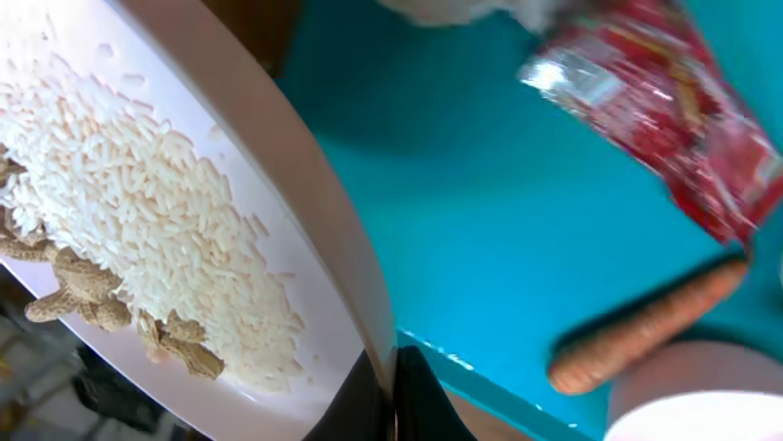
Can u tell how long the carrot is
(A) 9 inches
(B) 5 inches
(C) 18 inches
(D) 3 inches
(B) 5 inches
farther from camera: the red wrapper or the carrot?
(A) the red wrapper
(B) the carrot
(B) the carrot
